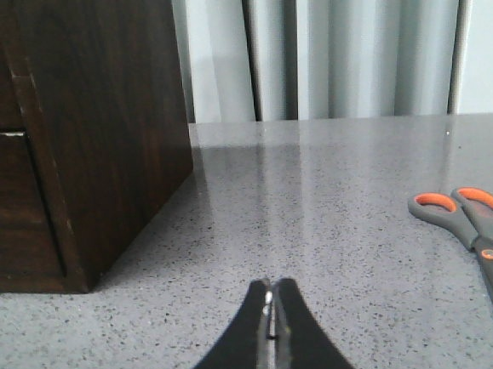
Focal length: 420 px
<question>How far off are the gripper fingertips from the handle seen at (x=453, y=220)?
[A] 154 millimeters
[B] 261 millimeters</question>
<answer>[B]</answer>
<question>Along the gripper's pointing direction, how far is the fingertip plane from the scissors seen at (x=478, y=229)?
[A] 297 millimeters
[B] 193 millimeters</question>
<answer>[B]</answer>
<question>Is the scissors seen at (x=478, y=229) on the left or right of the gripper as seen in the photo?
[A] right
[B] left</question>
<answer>[A]</answer>
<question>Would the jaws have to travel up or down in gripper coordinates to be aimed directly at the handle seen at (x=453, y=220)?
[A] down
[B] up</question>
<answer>[A]</answer>
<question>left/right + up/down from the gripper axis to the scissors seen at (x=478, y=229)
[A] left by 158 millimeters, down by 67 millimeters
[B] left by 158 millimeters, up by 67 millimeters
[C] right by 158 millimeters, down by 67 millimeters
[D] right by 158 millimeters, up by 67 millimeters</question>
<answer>[C]</answer>
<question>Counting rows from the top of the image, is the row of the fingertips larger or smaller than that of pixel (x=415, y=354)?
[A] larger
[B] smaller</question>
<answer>[B]</answer>
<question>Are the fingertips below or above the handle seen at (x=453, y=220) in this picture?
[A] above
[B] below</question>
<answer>[B]</answer>
